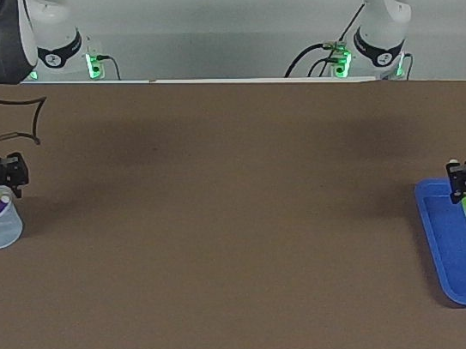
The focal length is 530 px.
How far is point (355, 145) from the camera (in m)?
1.141
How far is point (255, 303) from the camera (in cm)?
92.7
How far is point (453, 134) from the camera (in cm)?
116.0
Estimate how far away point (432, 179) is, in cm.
105.5
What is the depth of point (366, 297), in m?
0.939
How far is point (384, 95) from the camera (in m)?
1.221
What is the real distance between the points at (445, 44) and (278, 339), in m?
1.553
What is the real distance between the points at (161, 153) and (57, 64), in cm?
39.9
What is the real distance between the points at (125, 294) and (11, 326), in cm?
19.6
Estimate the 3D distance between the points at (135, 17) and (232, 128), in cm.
87.9
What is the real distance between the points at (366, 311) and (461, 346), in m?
0.162
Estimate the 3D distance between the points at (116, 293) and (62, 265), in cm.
11.9
